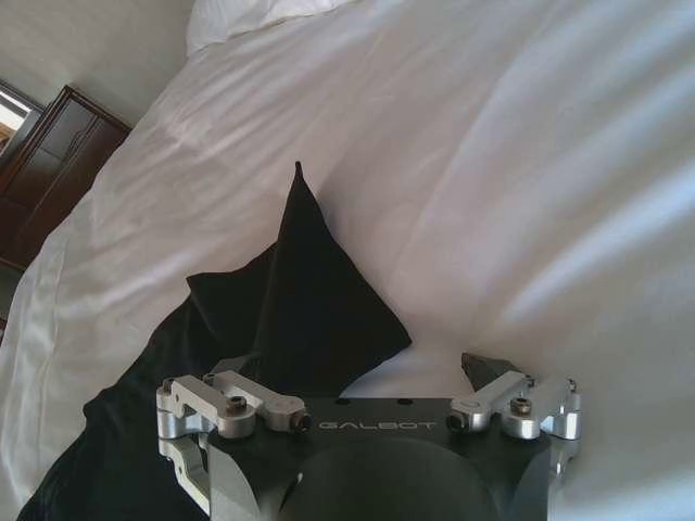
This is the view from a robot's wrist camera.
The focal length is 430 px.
Operator: Which one is less deep in the scene, the spot at (504, 142) or the spot at (63, 384)?
Robot: The spot at (504, 142)
Operator: What depth does the camera see the spot at (24, 237) at? In cm, please.
Robot: 264.2 cm
Operator: What's the distance from my viewpoint to the spot at (66, 331)? In cm, please.
Robot: 65.0 cm
Operator: Which one's nearer, the spot at (216, 102) or the spot at (631, 73)?
Robot: The spot at (631, 73)
Operator: Straight-line distance, the spot at (66, 331) to the spot at (411, 306)? In cm, please.
Robot: 62.8 cm
Operator: In this picture, how far from the camera is the spot at (411, 306)? In cm, please.
Robot: 23.3 cm
